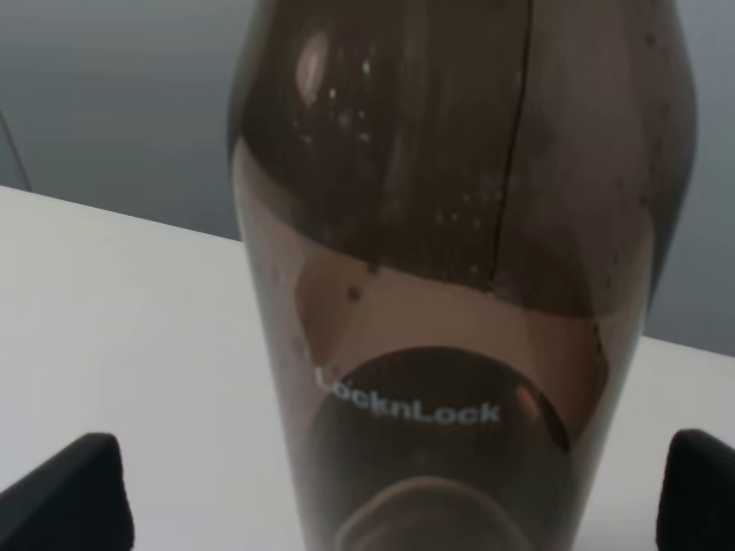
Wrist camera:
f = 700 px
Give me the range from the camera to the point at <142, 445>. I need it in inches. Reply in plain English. The estimated depth of the point at <142, 445> from the camera is 11 in.
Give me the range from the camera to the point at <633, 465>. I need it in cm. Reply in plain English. Measured from the camera, the point at <633, 465> is 27 cm away.
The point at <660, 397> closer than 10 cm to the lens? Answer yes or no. no
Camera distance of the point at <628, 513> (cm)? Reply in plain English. The z-distance from the camera to the point at <628, 513> is 25 cm.
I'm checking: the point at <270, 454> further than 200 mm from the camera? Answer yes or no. yes
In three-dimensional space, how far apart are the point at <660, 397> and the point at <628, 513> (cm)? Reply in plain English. The point at <660, 397> and the point at <628, 513> are 6 cm apart.
